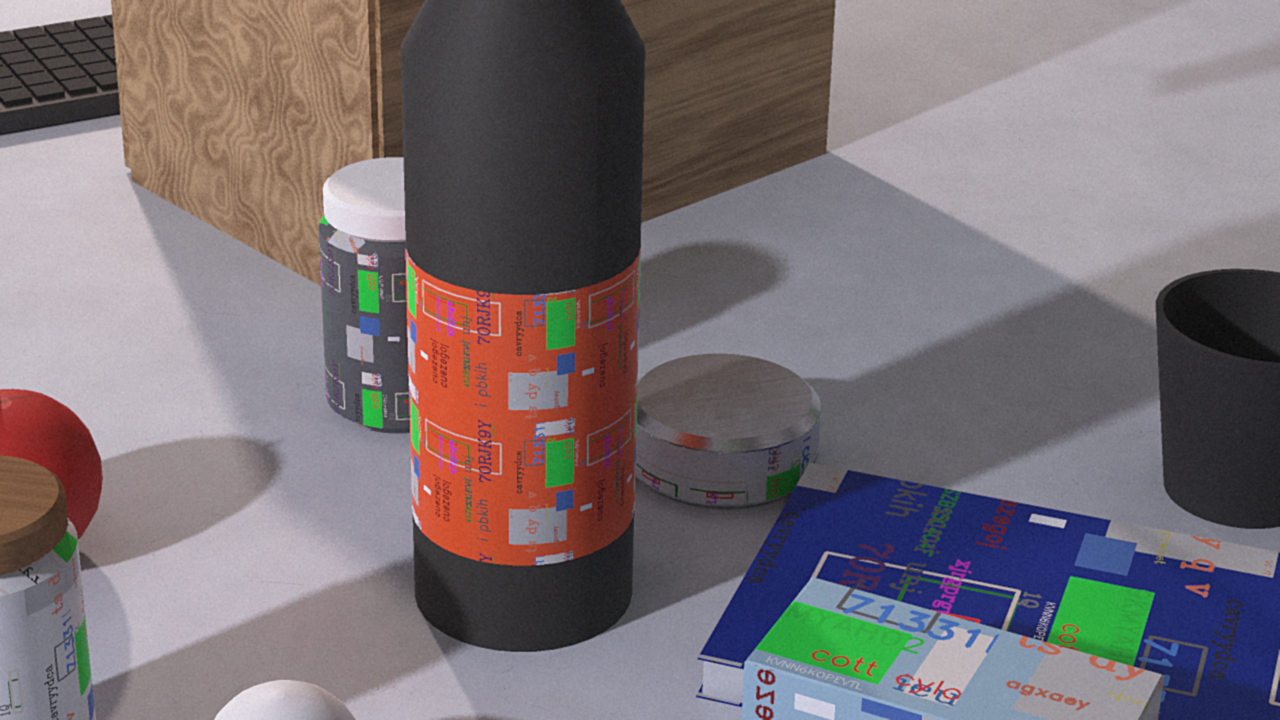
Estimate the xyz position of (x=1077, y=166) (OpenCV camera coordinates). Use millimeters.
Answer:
(248, -110, 1383)

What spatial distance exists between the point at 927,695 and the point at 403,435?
1.186 feet

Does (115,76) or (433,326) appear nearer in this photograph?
(433,326)

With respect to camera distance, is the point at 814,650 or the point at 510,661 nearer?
the point at 814,650

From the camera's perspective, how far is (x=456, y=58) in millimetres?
846

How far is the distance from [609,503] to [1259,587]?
0.261 meters

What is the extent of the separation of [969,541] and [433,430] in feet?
0.752

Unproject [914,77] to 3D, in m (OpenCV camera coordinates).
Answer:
(0.169, -0.173, 1.500)

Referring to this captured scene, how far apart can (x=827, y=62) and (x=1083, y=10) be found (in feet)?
1.052

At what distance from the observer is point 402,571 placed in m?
0.998

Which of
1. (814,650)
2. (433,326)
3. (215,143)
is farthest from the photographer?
(215,143)

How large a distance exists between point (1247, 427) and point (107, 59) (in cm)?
75.4

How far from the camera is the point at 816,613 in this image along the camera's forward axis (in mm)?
848

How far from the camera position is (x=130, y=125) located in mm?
1319

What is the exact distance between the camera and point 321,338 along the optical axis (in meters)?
1.178

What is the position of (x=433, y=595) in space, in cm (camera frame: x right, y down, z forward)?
(-8.1, 9.2, 95.6)

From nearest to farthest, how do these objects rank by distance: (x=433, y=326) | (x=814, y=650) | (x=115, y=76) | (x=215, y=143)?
(x=814, y=650) < (x=433, y=326) < (x=215, y=143) < (x=115, y=76)

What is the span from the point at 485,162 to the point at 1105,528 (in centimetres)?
31.9

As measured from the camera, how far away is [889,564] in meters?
0.977

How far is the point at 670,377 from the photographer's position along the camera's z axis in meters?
1.077

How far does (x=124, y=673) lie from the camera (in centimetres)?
93.1

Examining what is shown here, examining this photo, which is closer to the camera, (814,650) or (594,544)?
(814,650)

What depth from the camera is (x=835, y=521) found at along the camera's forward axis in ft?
3.297
